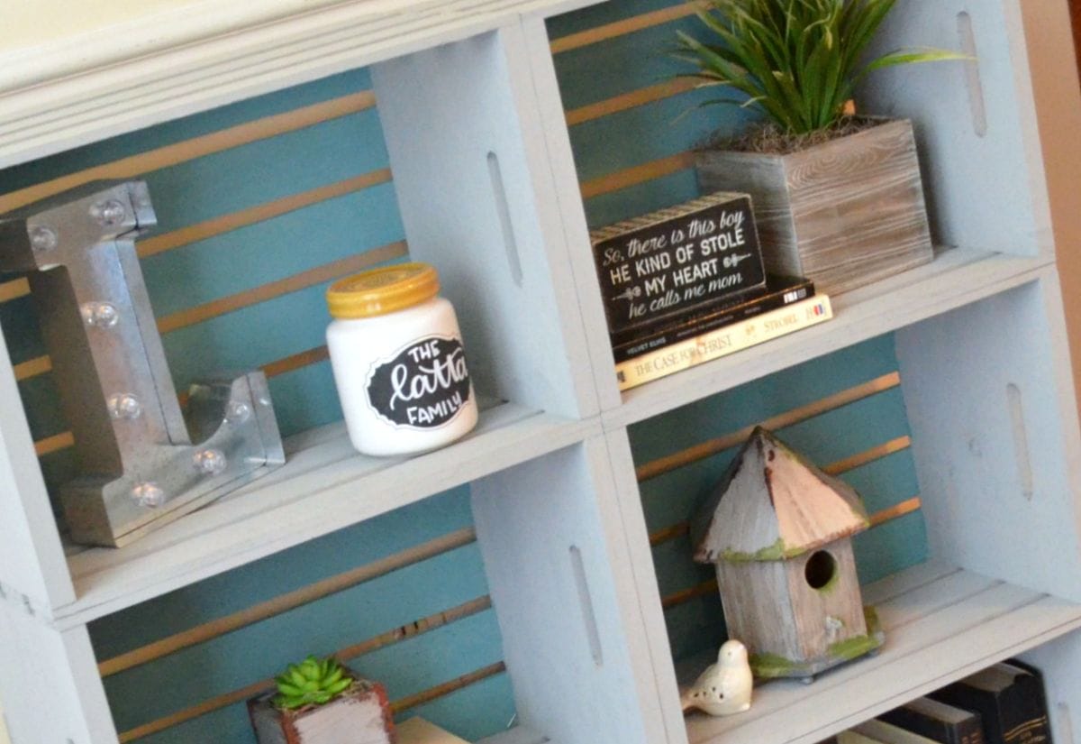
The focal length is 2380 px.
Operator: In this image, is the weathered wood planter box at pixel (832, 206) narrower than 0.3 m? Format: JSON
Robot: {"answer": true}
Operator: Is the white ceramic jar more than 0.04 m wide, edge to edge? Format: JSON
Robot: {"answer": true}
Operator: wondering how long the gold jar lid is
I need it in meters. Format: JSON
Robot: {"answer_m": 0.09}
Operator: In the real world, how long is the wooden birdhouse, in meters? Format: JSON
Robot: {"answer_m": 0.21}
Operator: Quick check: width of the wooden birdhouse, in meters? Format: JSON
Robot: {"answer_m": 0.14}
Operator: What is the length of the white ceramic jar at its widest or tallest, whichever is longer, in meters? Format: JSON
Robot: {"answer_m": 0.14}
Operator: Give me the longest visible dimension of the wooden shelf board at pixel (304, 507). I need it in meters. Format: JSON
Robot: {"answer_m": 0.44}
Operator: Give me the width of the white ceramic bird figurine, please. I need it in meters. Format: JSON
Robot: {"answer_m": 0.07}
